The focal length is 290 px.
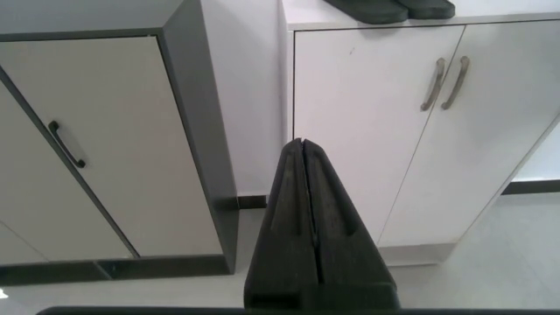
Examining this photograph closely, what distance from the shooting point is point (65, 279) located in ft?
2.775

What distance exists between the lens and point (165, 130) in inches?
18.52

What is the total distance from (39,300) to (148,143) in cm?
71.3

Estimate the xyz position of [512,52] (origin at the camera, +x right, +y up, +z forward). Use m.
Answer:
(0.342, 0.157, 0.412)

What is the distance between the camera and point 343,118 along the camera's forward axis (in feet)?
1.544

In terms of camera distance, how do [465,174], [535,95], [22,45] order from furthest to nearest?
[465,174]
[535,95]
[22,45]

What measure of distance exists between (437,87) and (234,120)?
0.503m

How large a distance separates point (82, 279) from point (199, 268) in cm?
35.0

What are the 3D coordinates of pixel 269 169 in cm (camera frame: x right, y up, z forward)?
(-2.4, -2.7, 91.1)

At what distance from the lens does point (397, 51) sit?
0.397m

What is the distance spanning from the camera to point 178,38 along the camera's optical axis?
1.385ft

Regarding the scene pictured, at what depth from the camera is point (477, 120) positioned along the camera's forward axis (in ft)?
1.611

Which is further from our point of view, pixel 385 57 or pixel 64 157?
pixel 64 157

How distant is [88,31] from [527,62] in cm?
61.9

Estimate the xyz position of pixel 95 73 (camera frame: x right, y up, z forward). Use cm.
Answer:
(-25.4, 12.3, 40.0)

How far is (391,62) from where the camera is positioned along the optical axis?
1.337 ft

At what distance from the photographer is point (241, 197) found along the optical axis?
3.273ft

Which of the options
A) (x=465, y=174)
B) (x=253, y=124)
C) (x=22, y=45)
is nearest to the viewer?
(x=22, y=45)

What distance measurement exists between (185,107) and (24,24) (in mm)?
231

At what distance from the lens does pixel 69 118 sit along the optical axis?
0.451m

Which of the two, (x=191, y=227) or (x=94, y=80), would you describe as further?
(x=191, y=227)

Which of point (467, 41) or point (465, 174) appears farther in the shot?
point (465, 174)

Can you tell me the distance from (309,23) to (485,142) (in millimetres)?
407
